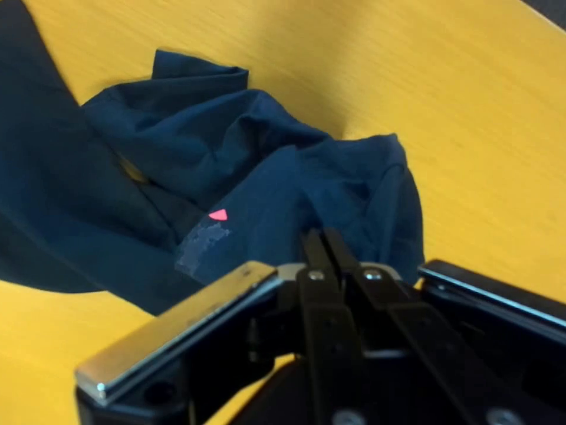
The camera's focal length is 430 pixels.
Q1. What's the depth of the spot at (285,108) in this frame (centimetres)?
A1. About 36.1 centimetres.

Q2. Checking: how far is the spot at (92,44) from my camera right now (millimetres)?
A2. It's 323 millimetres away.

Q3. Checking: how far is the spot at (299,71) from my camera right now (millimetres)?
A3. Somewhere near 354 millimetres.

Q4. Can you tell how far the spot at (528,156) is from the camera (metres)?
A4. The camera is 0.418 metres from the spot at (528,156).

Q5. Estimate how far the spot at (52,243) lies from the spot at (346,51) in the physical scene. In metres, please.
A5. About 0.285 metres, straight-line.

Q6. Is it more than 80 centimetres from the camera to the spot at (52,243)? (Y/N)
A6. N

